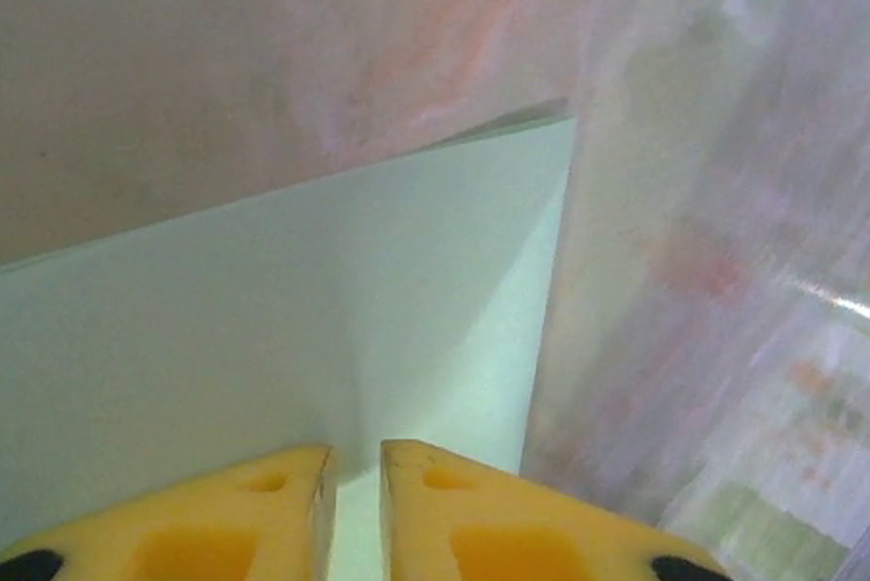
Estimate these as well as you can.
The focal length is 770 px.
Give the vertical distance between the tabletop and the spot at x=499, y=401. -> 0 millimeters
